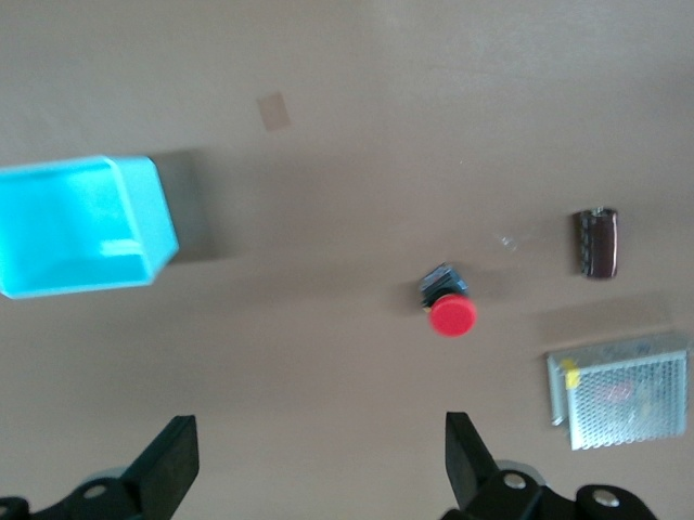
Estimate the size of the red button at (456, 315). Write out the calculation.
Actual size ≈ 3.9 cm
Edge pixels: (429, 315), (476, 315)
Size in pixels = 476 - 429 = 47 px
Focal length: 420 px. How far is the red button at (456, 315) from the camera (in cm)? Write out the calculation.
Depth = focal length × actual size / size in pixels = 420 × 3.9 / 47 = 34.9 cm
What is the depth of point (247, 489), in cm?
53.9
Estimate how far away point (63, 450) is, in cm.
53.4
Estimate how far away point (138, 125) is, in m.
0.383
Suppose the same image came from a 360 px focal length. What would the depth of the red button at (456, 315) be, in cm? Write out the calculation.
Depth = focal length × actual size / size in pixels = 360 × 3.9 / 47 = 29.9 cm
